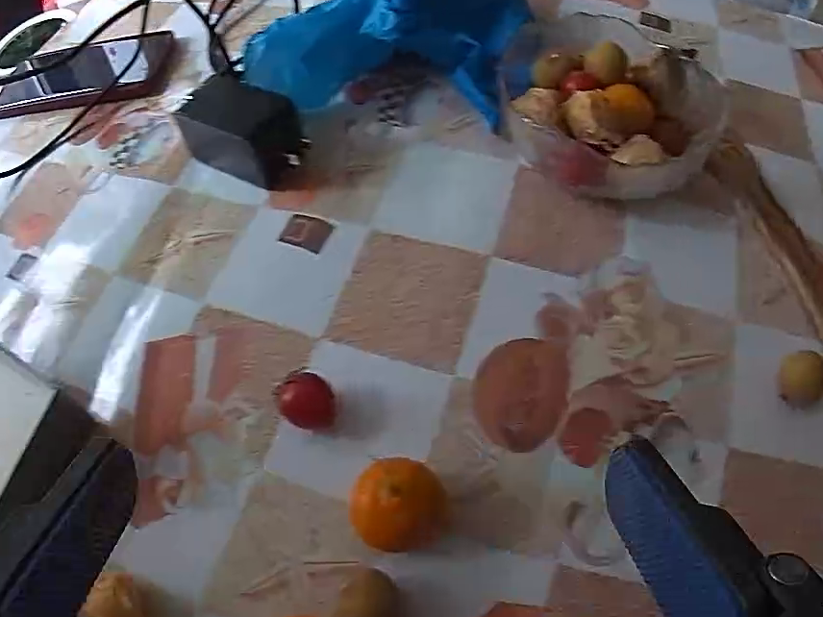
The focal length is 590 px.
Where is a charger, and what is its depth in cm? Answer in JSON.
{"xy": [237, 128], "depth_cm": 29.7}
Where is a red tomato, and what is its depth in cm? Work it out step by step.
Location: (307, 401)
Edge pixels: (276, 401), (336, 401)
Span in pixels = 336 − 276 = 60 px
Real span ≈ 2.4 cm
Depth = focal length × real span ÷ span in pixels = 590 × 2.4 ÷ 60 = 23.6 cm
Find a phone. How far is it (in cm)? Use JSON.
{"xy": [66, 80], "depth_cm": 40.8}
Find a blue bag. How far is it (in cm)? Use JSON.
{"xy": [436, 6], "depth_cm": 33.2}
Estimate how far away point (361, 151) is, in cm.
33.1
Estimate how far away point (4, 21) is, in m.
1.151
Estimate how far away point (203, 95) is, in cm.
31.8
